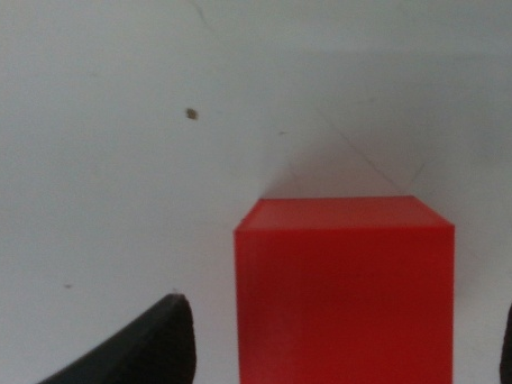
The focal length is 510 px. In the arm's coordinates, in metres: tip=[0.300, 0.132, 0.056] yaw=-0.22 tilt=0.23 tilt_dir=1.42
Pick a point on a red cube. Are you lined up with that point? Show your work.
Red cube: pixel (343, 296)
Spot straight below the gripper: (348, 335)
Gap right in the picture ≈ -0.001 m
Gap up in the picture ≈ 0.010 m
Picture right, in the arm's axes = (cos(yaw), sin(yaw)) = (cos(-0.22), sin(-0.22)) = (0.976, -0.218)
Picture up, in the arm's axes = (-sin(yaw), cos(yaw)) = (0.218, 0.976)
Move = gap right * picture right + gap up * picture up = -0.001 * (0.976, -0.218) + 0.010 * (0.218, 0.976) = (0.001, 0.010) m
New position = tip + move = (0.300, 0.132) + (0.001, 0.010) = (0.301, 0.142) m
Distance to move = sqrt(0.001^2 + 0.010^2) = 0.010 m
Lined up (within 0.02 m)? 0.010 < 0.02, so yes
